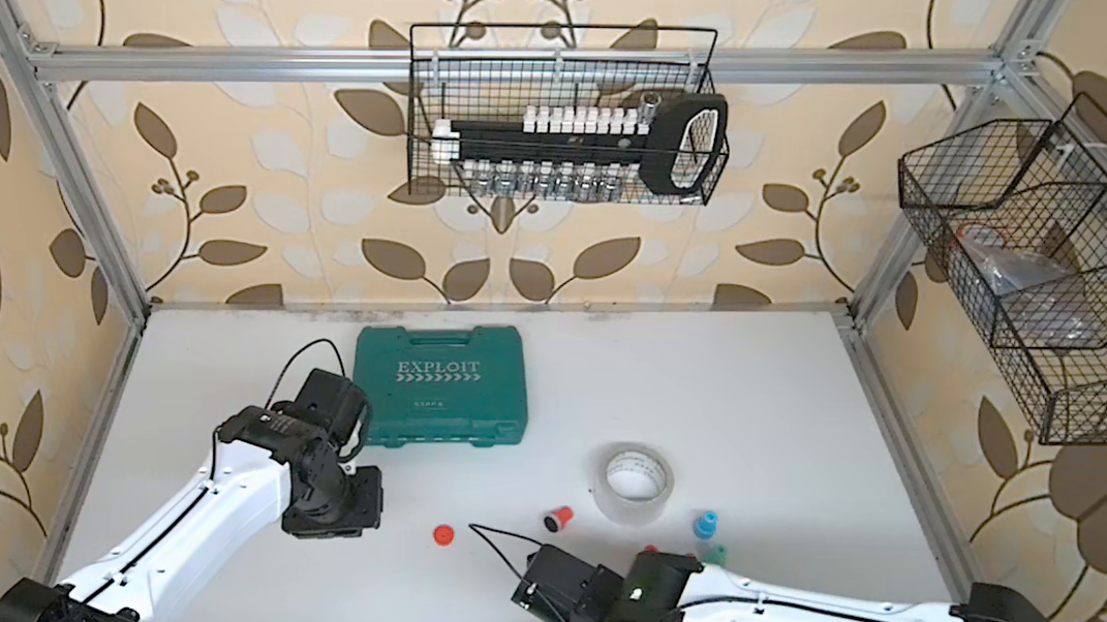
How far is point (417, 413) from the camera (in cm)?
104.3
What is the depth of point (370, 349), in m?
1.120
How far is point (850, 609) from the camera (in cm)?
50.0
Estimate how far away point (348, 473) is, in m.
0.787
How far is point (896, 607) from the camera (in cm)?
49.1
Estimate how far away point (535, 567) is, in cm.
65.0
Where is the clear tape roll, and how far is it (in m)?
(635, 484), 1.016 m
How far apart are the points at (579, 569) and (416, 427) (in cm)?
42.0
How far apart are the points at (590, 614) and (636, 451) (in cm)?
41.0
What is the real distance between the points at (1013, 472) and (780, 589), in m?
0.620
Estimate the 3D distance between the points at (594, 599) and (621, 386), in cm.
58.4
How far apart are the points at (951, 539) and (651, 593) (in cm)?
66.9
